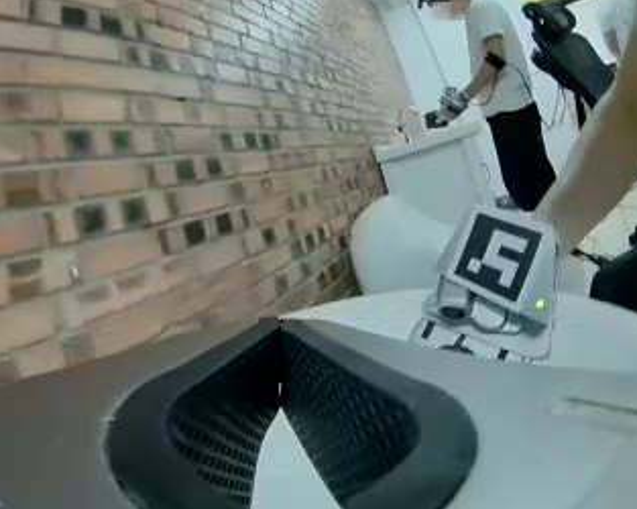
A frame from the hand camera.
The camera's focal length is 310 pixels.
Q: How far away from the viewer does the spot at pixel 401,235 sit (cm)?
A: 84.9 cm
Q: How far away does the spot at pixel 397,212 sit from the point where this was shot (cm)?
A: 89.0 cm
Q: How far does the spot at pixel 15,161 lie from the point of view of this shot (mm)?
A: 280 mm
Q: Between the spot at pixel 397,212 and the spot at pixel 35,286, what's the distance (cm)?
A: 84.5 cm
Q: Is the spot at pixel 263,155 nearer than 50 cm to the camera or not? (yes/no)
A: No
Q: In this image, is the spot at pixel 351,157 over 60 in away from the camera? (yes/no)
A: No
